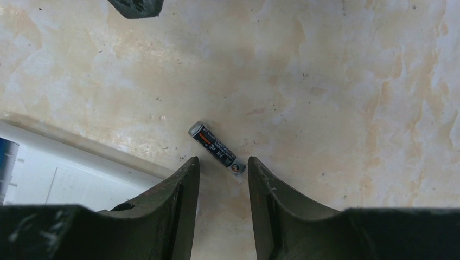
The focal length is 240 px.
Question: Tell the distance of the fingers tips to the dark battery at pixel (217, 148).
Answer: Something like 0.013 m.

